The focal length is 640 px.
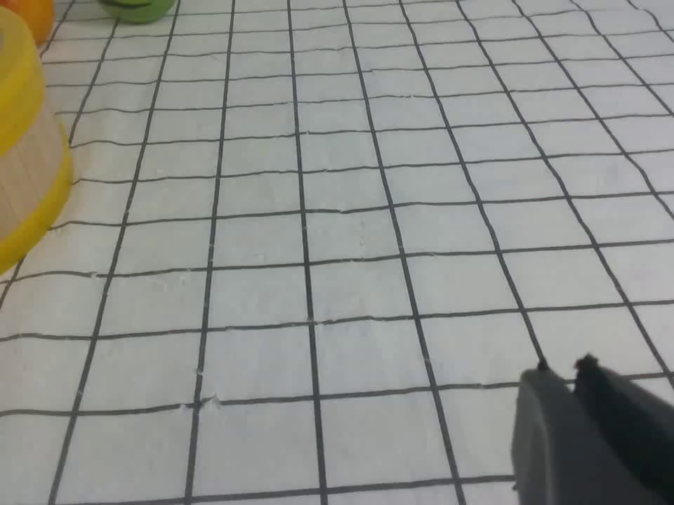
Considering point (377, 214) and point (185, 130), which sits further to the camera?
point (185, 130)

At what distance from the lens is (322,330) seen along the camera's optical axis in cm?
30.3

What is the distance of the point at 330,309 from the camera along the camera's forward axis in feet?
1.03

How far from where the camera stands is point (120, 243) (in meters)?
0.35

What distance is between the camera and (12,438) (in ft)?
0.86

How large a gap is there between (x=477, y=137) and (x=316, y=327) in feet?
0.63

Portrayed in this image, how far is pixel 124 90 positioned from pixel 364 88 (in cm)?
18.3

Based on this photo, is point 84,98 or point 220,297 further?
point 84,98

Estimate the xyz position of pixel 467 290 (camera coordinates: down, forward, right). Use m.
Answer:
(0.019, 0.321, 0.065)

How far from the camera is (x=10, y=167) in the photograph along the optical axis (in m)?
0.32

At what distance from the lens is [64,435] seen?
0.860 ft

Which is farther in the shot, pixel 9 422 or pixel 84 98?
pixel 84 98

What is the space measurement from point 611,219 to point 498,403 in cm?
14.5

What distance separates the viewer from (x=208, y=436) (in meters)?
0.26

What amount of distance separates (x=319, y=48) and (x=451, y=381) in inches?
13.27

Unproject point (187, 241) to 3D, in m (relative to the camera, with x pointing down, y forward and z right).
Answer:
(-0.006, 0.351, -0.084)

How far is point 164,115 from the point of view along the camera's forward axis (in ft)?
1.48

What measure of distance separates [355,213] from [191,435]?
16.1 cm

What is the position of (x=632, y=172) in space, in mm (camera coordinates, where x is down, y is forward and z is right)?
(-48, 392, 176)

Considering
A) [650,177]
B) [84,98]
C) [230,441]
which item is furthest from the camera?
[84,98]

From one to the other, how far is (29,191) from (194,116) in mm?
147

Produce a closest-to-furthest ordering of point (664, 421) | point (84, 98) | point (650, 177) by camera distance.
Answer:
point (664, 421), point (650, 177), point (84, 98)

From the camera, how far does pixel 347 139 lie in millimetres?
425
